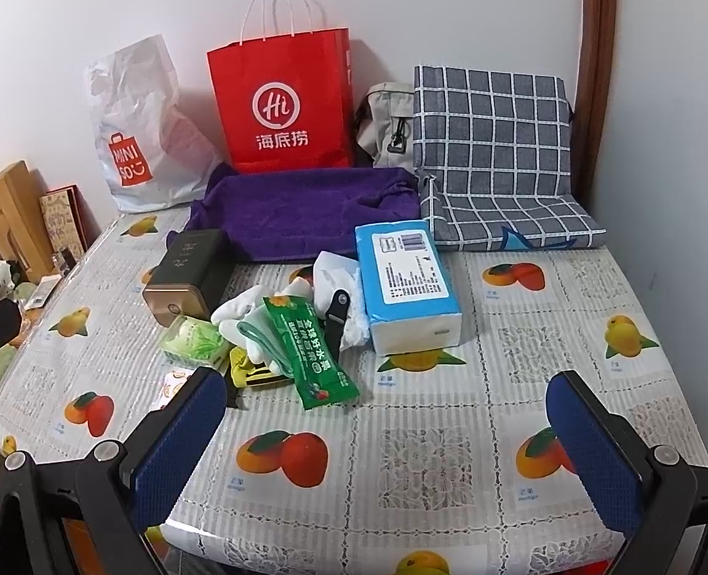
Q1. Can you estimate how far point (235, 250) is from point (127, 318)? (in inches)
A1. About 7.3 inches.

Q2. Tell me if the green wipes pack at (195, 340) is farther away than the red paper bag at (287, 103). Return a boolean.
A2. False

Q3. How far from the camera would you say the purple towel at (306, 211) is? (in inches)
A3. I'd estimate 23.6 inches.

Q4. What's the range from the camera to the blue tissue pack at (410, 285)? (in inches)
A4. About 14.8 inches.

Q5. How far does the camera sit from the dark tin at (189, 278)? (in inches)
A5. Roughly 15.9 inches from the viewpoint.

